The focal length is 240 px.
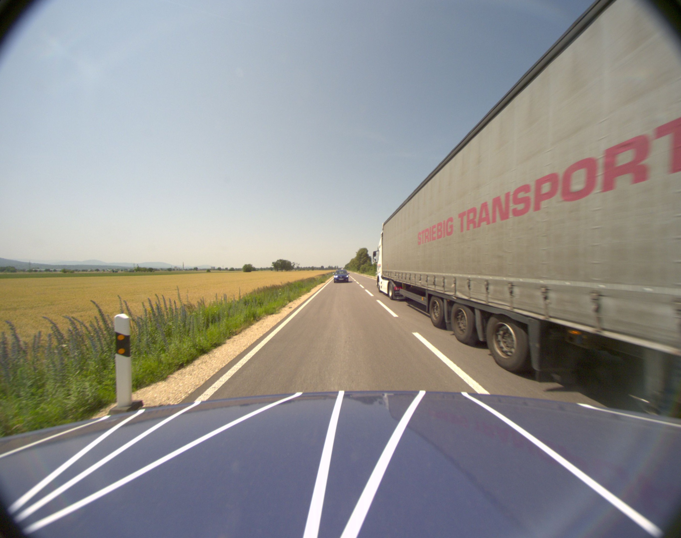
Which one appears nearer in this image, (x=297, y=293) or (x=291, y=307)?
(x=291, y=307)

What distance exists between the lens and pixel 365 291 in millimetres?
17007

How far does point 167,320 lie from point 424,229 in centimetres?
744

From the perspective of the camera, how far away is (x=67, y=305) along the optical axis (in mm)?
14835

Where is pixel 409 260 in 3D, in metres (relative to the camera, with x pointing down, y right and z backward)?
(-0.37, 2.31, -8.15)

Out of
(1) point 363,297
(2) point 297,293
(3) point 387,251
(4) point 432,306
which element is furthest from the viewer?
(2) point 297,293

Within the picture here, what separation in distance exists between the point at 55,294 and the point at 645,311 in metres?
33.8

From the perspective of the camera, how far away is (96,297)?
19624 millimetres

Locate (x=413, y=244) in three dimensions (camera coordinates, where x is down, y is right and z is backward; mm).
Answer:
(-863, 2322, -7722)

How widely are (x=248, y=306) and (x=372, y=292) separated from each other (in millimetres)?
9142

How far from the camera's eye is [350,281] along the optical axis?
3027 centimetres

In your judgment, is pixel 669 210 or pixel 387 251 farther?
pixel 387 251

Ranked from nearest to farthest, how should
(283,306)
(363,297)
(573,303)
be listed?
(573,303) < (283,306) < (363,297)

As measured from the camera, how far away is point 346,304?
1121 centimetres

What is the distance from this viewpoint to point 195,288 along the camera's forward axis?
2747 cm

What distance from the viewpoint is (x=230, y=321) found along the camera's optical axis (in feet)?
25.9

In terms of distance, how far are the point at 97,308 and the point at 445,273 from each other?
19084 mm

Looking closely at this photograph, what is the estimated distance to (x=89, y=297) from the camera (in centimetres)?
1906

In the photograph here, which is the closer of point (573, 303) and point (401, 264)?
point (573, 303)

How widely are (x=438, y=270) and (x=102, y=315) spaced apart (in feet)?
49.8

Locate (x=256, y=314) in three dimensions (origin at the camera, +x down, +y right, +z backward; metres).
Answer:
(1.51, -3.03, -8.43)

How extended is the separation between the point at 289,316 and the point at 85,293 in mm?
26087

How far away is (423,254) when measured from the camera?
6.72 m
